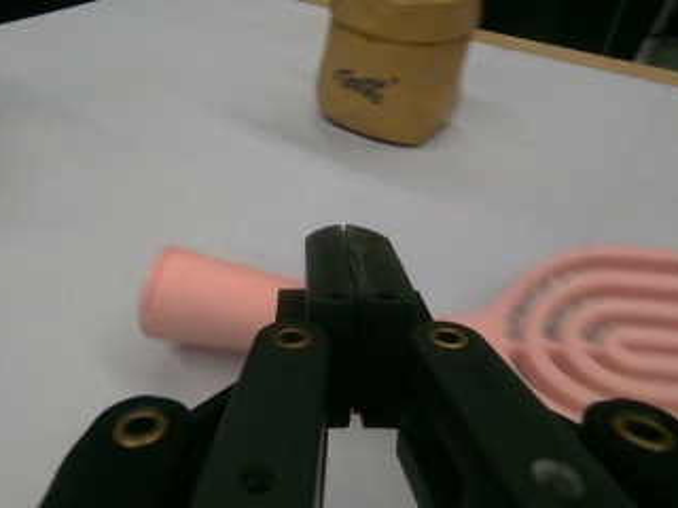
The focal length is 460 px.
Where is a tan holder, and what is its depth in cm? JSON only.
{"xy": [399, 39], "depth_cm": 22.1}
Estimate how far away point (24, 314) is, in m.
0.172
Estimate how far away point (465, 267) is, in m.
0.190
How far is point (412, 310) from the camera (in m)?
0.079
